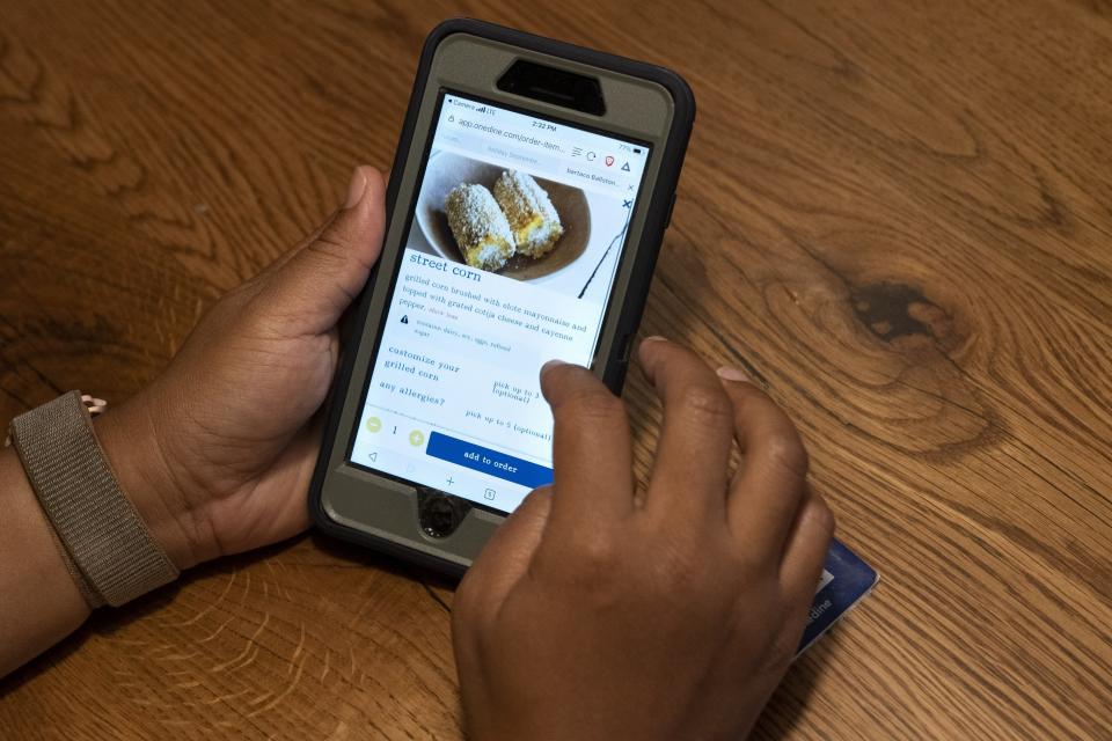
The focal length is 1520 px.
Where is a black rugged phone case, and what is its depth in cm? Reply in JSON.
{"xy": [624, 301], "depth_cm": 46.7}
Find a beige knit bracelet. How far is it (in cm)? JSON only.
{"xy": [88, 505], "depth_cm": 47.1}
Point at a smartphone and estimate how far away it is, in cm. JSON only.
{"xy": [495, 284], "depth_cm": 47.5}
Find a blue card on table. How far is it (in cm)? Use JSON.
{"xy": [836, 591], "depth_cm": 47.1}
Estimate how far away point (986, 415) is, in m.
0.492
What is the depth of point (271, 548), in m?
0.494
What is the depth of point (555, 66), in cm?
47.3
